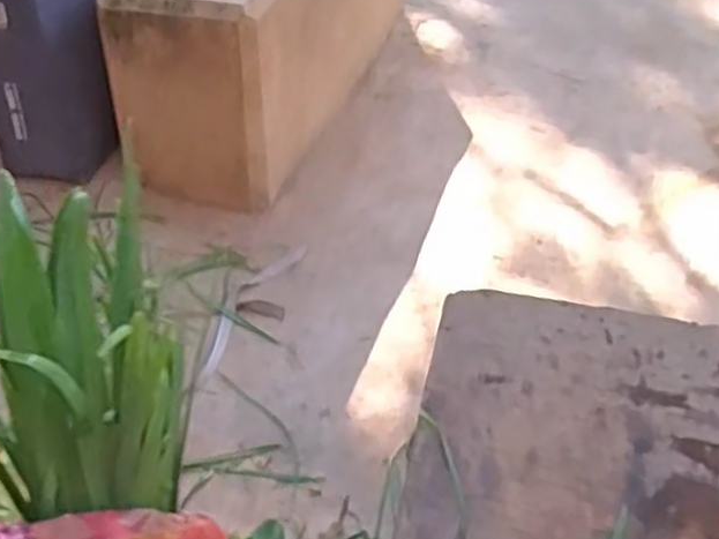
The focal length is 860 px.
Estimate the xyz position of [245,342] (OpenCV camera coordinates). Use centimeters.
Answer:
(-14.0, 8.9, 105.3)

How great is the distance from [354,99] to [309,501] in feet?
2.619

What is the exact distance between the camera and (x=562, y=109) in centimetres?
146.3

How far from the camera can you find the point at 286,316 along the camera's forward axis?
108.4cm

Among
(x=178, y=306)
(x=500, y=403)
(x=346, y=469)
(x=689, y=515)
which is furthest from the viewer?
(x=178, y=306)

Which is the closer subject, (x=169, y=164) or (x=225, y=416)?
(x=225, y=416)

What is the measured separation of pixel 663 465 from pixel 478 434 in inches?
5.54

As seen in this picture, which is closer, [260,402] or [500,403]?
[500,403]

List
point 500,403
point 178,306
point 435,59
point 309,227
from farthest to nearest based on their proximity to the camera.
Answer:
point 435,59 → point 309,227 → point 178,306 → point 500,403

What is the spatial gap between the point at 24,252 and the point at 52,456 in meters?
0.076

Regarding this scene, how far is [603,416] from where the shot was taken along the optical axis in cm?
73.2

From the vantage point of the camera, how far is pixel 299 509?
2.917ft

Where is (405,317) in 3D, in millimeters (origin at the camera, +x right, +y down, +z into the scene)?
(57, 60, 1088)

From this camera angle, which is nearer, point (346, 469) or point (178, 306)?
point (346, 469)

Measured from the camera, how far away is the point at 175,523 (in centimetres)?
31.0

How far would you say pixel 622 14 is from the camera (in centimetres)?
171.5

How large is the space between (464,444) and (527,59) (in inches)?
40.55

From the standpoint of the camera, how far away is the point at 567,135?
4.602 ft

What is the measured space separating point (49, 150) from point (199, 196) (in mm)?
235

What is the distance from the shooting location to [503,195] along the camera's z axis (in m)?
1.271

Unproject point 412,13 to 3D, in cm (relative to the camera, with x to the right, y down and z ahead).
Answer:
(10.4, -50.4, 168.3)

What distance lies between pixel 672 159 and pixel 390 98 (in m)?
0.463

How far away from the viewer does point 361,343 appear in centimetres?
105.5
